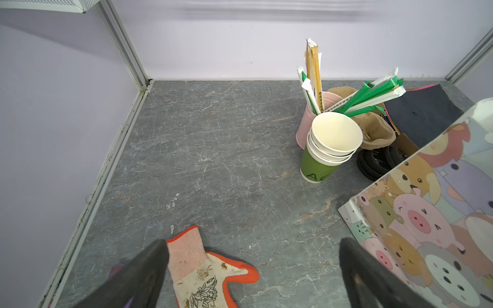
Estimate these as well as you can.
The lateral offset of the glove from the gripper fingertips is 0.078 meters to the left.
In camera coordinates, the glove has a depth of 0.296 meters.
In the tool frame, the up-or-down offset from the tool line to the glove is 0.218 meters down.
